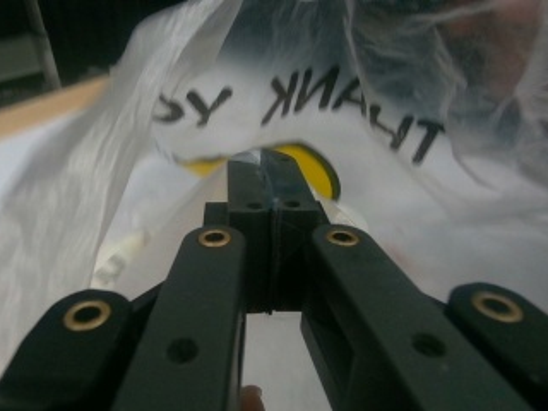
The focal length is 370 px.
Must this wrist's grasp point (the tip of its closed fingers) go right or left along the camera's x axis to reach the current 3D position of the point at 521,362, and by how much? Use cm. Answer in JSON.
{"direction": "right", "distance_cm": 4.0}

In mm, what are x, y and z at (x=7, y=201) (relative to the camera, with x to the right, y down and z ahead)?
(-206, -3, 268)

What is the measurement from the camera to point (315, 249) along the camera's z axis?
0.08 m

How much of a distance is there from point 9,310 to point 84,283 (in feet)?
0.15

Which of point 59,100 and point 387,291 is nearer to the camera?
point 387,291

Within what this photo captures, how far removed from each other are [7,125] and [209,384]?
43.0cm

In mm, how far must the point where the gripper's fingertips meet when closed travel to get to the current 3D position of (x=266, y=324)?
143

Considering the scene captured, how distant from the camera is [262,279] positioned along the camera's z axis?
9.4 cm

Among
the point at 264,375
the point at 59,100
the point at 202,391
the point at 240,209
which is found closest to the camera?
the point at 202,391

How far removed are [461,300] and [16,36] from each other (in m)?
1.88

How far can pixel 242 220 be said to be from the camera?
0.293 feet

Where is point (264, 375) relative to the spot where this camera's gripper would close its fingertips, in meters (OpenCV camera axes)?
(0.000, 0.098, 0.097)

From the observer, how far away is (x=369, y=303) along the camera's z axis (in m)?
0.06

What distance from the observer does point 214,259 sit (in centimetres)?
7.2

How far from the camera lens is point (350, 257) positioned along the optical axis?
76 millimetres

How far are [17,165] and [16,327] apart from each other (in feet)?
0.57

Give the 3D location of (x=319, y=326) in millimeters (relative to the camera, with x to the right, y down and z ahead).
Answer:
(10, 27, 85)

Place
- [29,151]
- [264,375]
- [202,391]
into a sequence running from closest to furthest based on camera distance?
[202,391] < [264,375] < [29,151]

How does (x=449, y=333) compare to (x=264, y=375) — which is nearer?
(x=449, y=333)

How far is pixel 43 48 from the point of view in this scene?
1494mm

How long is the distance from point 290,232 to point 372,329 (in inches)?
1.49

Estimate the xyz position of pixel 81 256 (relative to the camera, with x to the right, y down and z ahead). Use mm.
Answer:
(-130, 34, 239)

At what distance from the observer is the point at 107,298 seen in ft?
0.20

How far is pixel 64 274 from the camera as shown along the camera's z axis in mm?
230

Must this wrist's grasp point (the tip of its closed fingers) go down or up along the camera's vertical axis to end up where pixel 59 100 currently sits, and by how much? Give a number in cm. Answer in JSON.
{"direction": "up", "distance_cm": 12.1}

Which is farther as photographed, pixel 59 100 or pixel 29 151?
pixel 59 100

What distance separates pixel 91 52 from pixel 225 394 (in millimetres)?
2311
